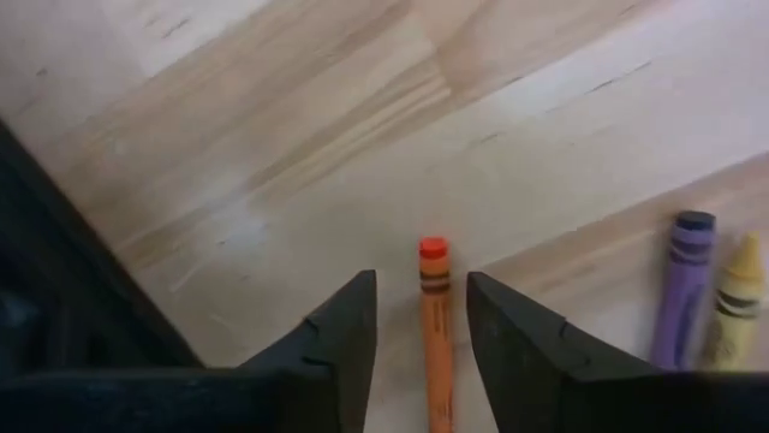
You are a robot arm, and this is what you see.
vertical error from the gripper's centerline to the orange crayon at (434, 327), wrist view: 1.4 centimetres down
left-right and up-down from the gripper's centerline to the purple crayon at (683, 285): 6.9 centimetres to the right, then 0.4 centimetres up
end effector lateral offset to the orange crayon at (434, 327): 0.4 centimetres to the right
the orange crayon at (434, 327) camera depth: 11.5 centimetres
